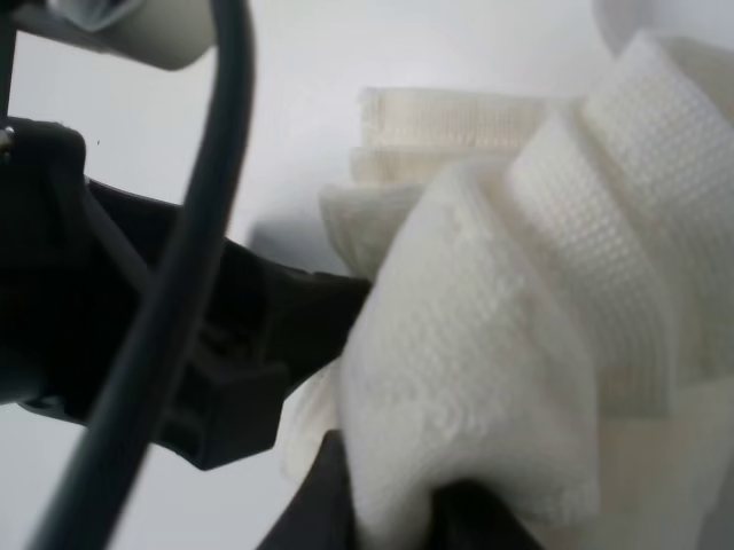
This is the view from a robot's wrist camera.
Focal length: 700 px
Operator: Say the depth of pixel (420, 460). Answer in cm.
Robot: 8.7 centimeters
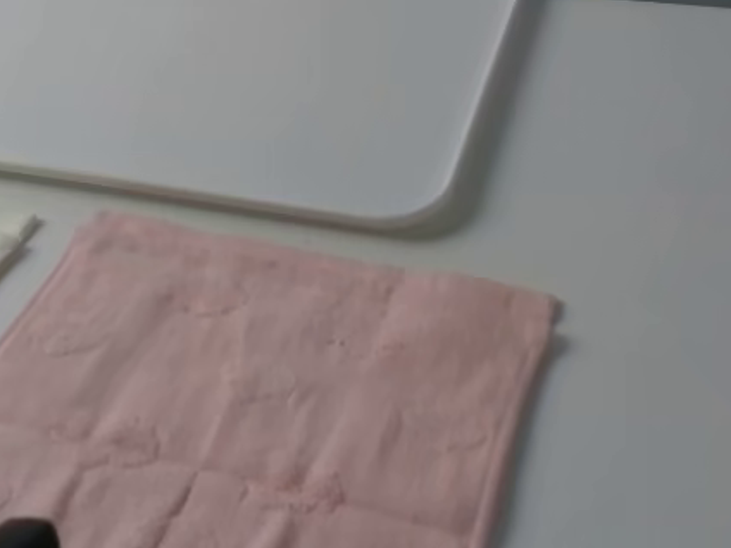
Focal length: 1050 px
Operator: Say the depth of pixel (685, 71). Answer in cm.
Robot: 57.6 centimeters
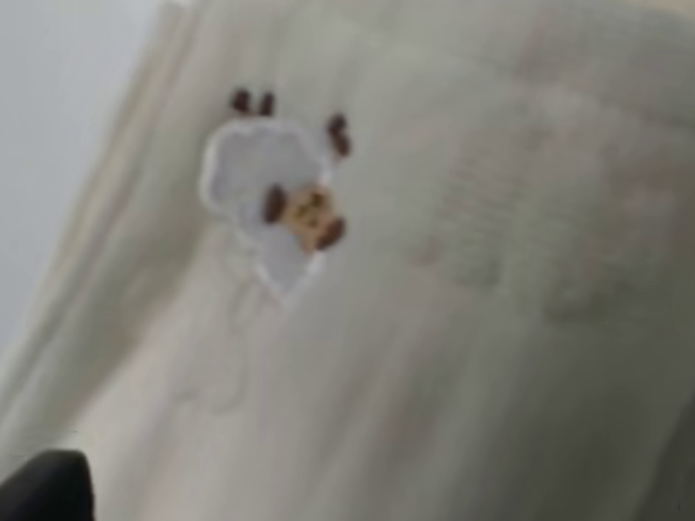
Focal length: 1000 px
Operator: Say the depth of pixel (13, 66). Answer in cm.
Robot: 26.1 centimeters
